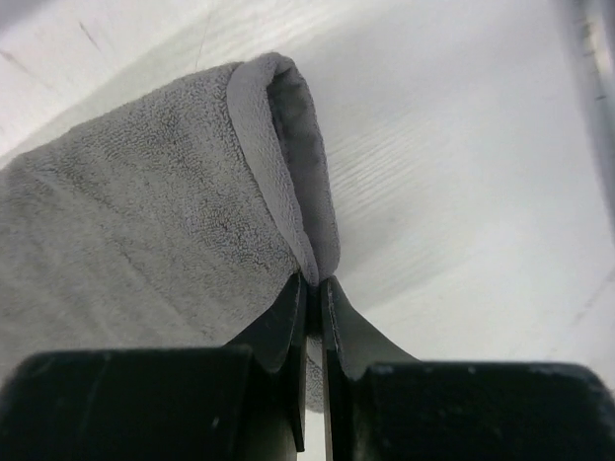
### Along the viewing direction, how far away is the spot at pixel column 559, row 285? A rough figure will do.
About 0.27 metres from the camera.

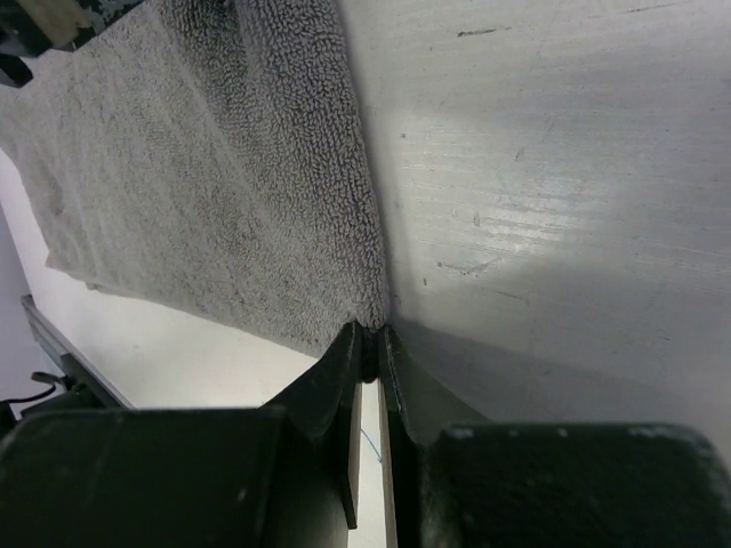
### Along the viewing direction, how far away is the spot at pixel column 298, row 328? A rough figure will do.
About 0.19 metres from the camera.

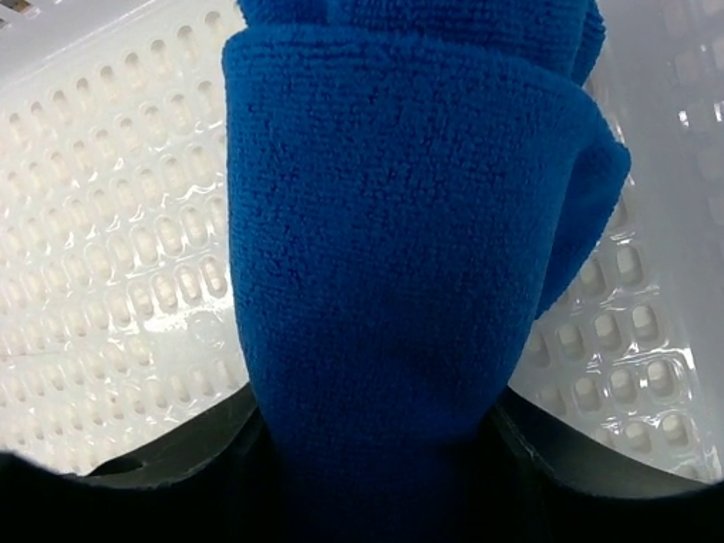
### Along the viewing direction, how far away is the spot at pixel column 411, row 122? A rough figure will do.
About 0.07 metres from the camera.

